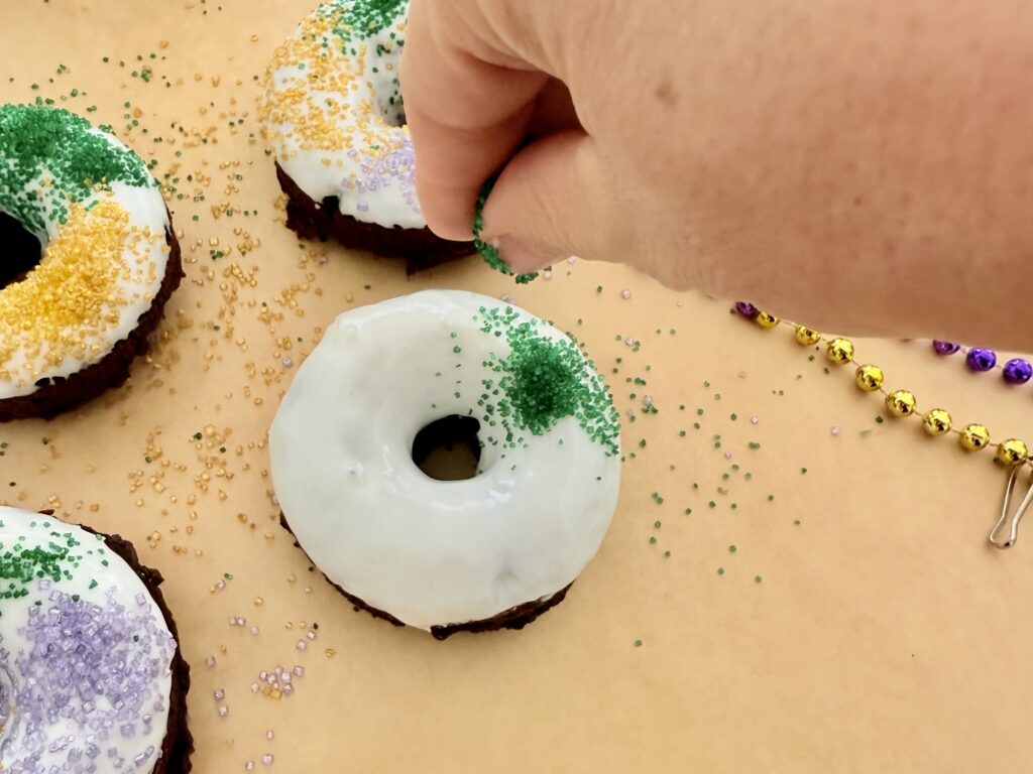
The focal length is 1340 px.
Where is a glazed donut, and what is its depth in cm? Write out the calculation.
Location: (419, 513)
Endpoints: (298, 374), (595, 550)
Size in the image = √((595 − 298)² + (550 − 374)²) = 345 px
True size ≈ 7.3 cm
Distance from the camera = focal length × true size / size in the image = 1340 × 7.3 / 345 = 28.4 cm
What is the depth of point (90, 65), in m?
0.330
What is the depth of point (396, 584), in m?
0.275
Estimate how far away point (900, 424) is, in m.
0.315
